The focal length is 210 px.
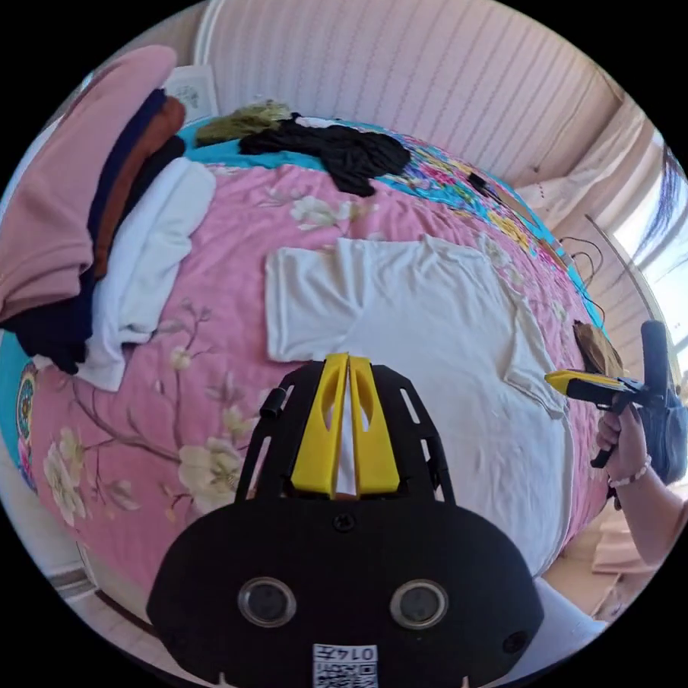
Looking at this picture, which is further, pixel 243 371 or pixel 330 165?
pixel 330 165

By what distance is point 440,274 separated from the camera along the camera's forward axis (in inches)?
14.83

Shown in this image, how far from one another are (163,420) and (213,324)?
12.9 cm

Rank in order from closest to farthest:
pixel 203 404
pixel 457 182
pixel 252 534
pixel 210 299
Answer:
pixel 252 534 < pixel 203 404 < pixel 210 299 < pixel 457 182

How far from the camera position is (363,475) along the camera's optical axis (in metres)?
0.061

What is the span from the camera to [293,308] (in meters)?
0.280

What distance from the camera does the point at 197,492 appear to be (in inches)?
6.22

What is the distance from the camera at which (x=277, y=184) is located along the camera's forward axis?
0.392 meters

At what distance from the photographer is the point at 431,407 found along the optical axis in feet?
0.851

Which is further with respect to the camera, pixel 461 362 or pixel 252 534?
pixel 461 362

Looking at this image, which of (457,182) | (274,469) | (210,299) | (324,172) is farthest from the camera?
(457,182)

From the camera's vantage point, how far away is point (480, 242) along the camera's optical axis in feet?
1.506

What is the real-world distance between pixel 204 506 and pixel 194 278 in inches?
11.50

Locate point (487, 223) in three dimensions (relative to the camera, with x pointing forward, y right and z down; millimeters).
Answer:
(575, 489, -422)

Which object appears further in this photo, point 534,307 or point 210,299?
point 534,307

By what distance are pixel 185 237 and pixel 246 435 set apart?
30.3cm

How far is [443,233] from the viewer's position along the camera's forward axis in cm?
42.9

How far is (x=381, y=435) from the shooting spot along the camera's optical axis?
0.074 meters

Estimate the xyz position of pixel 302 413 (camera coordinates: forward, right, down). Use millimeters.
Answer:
(83, -17, 28)

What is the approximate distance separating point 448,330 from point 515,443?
0.713ft

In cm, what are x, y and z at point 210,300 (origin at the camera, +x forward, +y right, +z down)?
(25.4, -17.9, -5.9)

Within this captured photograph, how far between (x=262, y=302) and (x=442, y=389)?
0.893ft

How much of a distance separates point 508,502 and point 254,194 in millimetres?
716
